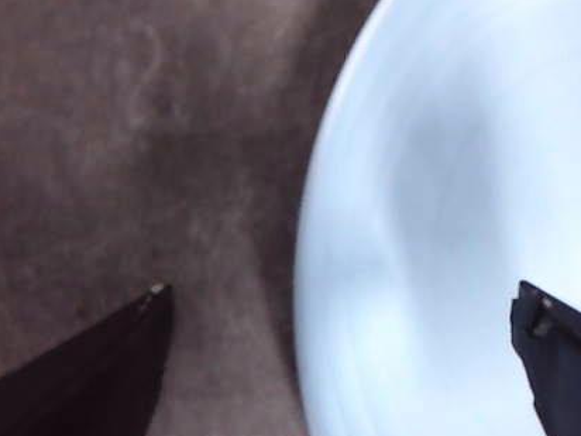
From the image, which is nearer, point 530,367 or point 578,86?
point 530,367

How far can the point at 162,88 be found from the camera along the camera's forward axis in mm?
141

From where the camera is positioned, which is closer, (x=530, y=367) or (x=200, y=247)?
(x=530, y=367)

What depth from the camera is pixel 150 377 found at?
121mm

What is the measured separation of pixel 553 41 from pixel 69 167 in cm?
12.0

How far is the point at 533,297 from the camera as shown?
0.396 ft

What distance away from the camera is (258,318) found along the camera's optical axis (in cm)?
14.7

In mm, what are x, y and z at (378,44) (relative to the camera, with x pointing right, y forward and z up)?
(20, 145, 40)

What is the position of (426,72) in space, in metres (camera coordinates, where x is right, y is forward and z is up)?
(0.033, 0.150, 0.035)

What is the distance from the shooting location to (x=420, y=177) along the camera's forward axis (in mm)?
151

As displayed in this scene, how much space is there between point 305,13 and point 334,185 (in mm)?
41

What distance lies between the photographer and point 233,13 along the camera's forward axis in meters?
0.143

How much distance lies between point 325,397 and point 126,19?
0.306ft

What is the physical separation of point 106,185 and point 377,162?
0.060 m

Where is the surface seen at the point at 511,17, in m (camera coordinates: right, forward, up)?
(0.055, 0.155, 0.050)

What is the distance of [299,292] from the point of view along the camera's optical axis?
0.474 ft

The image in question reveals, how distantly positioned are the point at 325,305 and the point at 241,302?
1.9 centimetres

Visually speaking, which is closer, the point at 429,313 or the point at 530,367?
the point at 530,367

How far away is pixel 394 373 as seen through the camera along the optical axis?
15.1cm

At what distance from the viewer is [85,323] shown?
0.454 feet

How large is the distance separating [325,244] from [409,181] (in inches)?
1.01
